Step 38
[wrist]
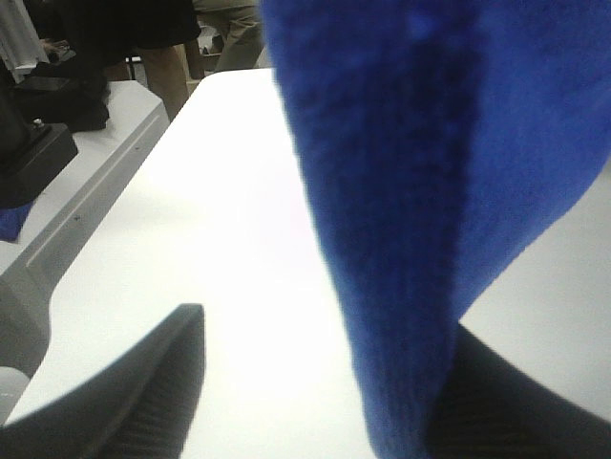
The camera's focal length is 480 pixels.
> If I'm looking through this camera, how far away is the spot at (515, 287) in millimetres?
262
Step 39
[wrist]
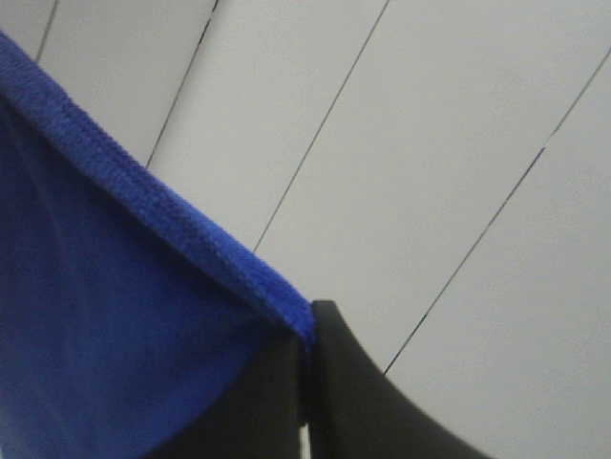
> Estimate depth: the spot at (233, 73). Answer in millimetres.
652
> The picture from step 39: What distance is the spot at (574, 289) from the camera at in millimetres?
633
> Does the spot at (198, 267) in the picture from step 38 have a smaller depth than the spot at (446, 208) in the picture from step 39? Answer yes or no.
Yes.
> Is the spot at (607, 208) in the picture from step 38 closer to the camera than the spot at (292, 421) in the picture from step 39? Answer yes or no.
No.
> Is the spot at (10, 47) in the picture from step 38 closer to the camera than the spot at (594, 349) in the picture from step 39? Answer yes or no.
No.
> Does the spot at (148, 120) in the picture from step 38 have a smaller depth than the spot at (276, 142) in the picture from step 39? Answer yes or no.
No.
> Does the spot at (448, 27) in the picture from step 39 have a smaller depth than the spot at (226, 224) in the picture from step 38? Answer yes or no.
No.
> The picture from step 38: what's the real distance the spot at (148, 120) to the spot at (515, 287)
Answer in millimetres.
1150
